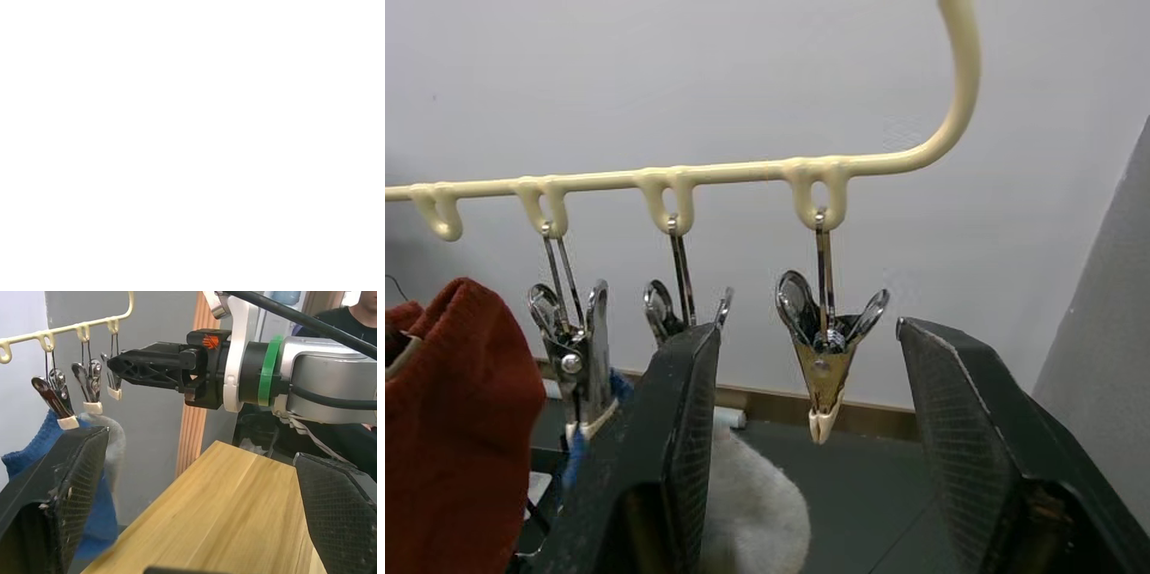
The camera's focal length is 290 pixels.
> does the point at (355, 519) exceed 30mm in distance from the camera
yes
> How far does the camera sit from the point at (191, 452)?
~596mm
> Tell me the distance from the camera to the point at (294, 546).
~407mm
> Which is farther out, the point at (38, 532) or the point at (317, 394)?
the point at (317, 394)
